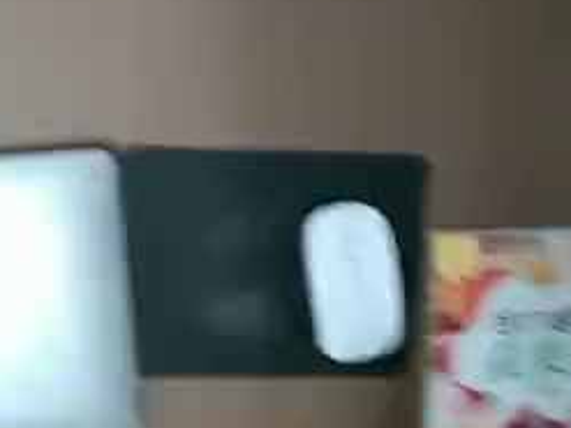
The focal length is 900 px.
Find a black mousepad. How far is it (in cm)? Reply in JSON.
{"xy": [216, 218], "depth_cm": 60.2}
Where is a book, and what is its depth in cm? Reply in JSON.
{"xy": [549, 318], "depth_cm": 63.7}
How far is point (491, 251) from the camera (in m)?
0.626
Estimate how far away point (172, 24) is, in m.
0.566
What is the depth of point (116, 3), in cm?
55.8
